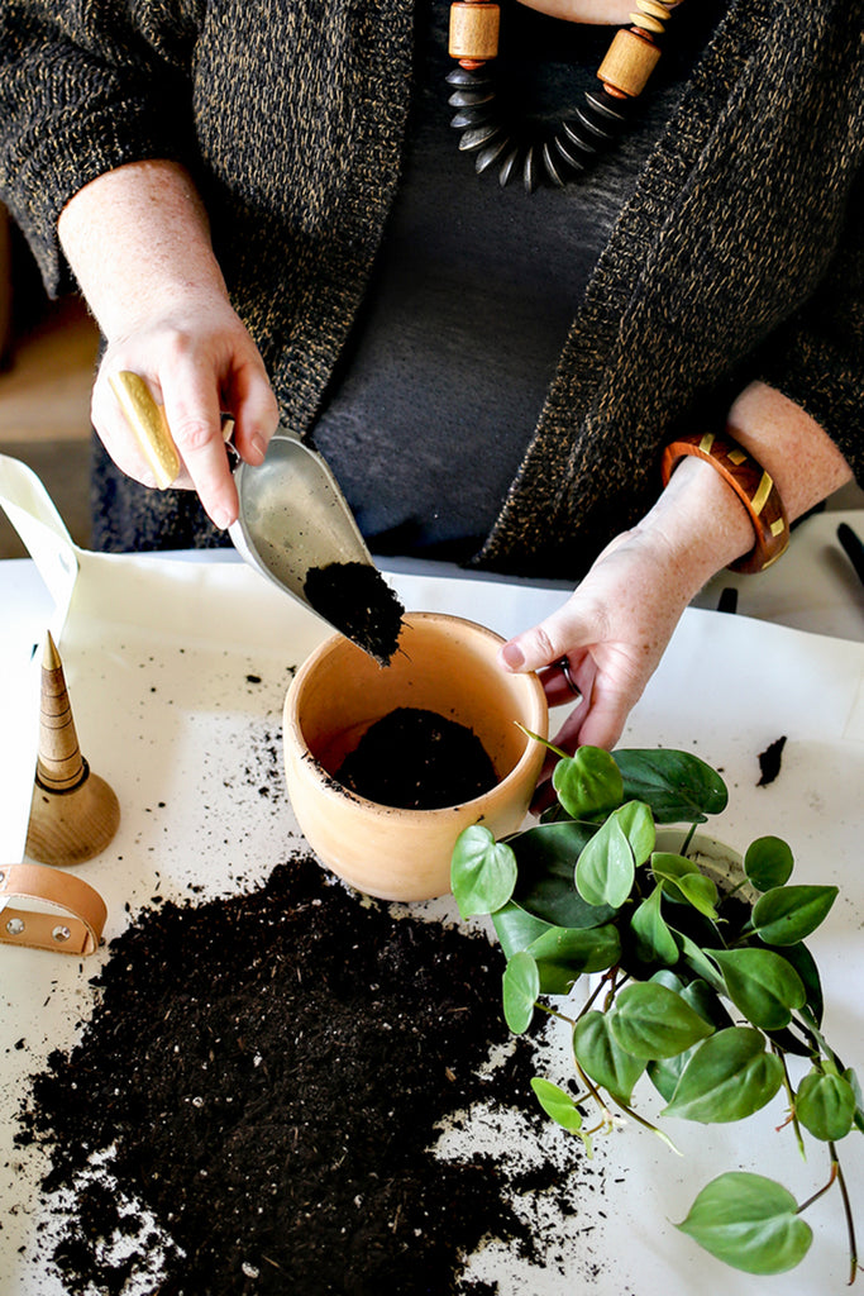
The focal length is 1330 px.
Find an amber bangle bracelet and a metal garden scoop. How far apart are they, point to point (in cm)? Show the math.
Amber bangle bracelet: at (744, 489), depth ≈ 71.8 cm
Metal garden scoop: at (286, 527), depth ≈ 64.9 cm
Gap across the image ≈ 24.0 cm
Depth gap = 71.8 - 64.9 = 6.9 cm
Total distance = √(gap across the image² + depth gap²) = √(24.0² + 6.9²) = 25.0 cm
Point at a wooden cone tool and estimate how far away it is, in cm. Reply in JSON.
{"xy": [65, 781], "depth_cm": 62.6}
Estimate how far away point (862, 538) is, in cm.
85.2
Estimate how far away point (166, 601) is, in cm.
74.0
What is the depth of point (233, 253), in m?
0.764
